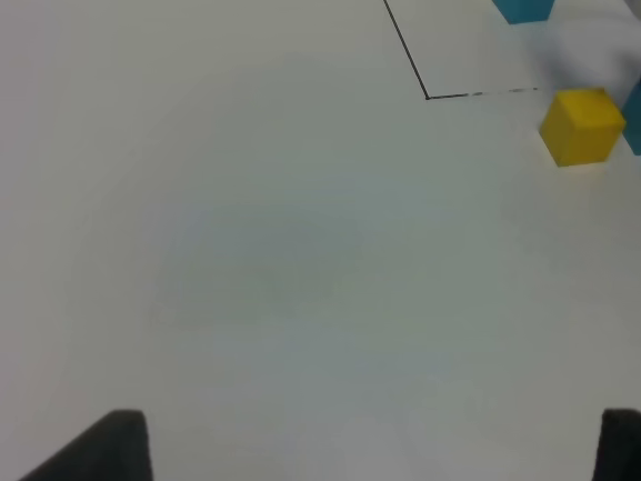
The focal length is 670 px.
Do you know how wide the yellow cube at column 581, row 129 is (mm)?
approx. 61mm
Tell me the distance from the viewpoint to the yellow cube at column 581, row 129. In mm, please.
approx. 480mm
